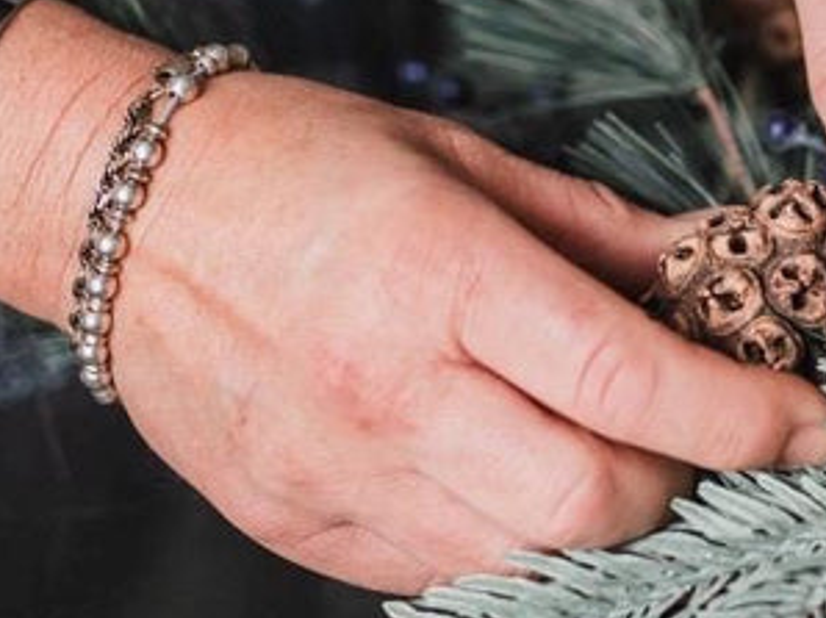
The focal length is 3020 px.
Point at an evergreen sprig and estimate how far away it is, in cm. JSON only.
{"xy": [727, 588], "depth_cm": 56.8}
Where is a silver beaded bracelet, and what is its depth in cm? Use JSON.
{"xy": [128, 200], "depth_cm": 60.3}
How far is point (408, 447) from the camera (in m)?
0.577
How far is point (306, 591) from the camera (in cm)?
63.5
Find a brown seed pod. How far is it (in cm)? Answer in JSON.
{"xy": [771, 275], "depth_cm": 59.1}
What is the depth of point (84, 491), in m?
0.694
